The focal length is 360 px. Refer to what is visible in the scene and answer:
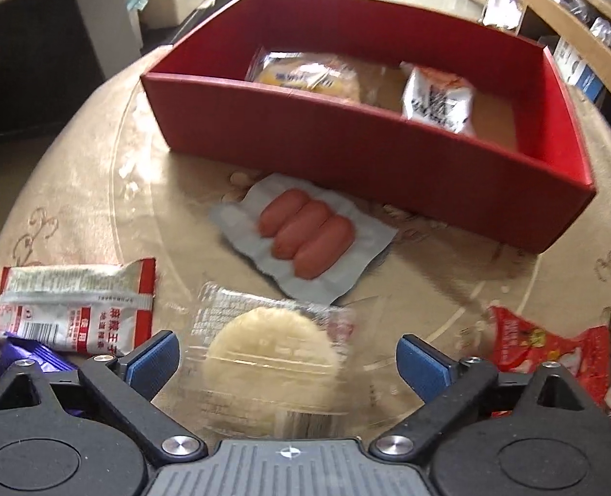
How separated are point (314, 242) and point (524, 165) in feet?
0.392

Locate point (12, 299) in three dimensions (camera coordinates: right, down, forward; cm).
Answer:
(-19.3, 3.3, 18.0)

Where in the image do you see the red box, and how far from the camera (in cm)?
[339, 155], 19.7 cm

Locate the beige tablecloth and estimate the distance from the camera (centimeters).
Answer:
(96,198), 23.2 centimeters

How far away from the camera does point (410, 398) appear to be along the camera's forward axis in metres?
0.166

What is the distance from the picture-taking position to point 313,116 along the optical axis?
0.591ft

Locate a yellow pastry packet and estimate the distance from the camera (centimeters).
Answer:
(308, 74), 24.4 centimeters

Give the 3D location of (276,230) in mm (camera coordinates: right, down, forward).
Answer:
(-17, -10, 204)

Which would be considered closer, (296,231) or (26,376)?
(26,376)

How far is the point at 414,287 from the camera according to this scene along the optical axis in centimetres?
19.6

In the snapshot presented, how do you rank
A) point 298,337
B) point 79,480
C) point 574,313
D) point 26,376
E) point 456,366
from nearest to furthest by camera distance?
point 79,480
point 26,376
point 456,366
point 298,337
point 574,313

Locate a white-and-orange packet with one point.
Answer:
(436, 100)

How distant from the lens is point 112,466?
4.5 cm

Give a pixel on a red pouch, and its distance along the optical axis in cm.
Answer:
(539, 340), 15.2 cm

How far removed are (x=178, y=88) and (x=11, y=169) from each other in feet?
1.905

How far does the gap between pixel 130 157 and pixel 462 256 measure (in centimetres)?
24.7

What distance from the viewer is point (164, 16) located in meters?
0.658

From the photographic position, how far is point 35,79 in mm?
402

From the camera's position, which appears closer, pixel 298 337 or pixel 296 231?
pixel 298 337

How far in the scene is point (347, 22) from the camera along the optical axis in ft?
0.929

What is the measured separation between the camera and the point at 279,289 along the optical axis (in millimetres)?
197

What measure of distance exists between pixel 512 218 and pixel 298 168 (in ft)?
0.436
